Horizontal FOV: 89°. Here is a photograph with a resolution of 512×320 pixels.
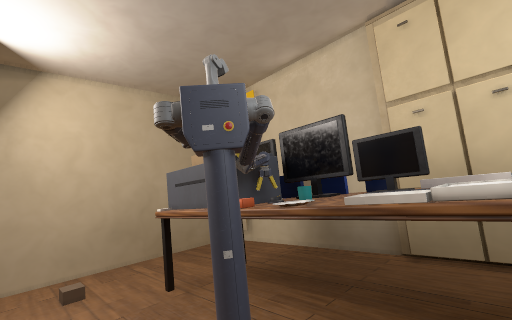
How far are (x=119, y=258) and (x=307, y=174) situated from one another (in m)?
3.076

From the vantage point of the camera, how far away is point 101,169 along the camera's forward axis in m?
3.707

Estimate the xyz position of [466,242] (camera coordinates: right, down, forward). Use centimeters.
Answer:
(186.7, 73.2, 233.0)

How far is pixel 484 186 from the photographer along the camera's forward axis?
2.778ft

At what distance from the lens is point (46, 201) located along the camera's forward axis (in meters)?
3.238

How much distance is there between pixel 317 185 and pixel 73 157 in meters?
3.256

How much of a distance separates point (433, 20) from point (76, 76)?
14.209 ft

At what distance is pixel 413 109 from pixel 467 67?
528 millimetres

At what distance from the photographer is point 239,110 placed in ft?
3.951

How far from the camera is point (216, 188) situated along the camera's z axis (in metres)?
1.155

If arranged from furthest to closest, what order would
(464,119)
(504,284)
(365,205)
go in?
(464,119)
(504,284)
(365,205)

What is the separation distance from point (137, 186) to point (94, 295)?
5.559ft

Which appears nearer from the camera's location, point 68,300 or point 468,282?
point 468,282

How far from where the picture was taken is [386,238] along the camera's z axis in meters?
2.963

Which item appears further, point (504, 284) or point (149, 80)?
point (149, 80)

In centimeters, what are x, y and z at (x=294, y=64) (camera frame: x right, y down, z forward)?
(57.3, -142.0, 390.6)

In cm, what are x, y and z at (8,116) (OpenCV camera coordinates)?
(-293.8, -51.6, 311.8)

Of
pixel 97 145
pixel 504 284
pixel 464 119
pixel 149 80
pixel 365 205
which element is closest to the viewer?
pixel 365 205

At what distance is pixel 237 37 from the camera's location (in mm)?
3117

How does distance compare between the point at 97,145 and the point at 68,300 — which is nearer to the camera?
the point at 68,300

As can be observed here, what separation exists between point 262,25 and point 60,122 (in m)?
2.883

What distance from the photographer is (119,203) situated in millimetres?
3798

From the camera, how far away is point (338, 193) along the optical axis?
204.1 centimetres
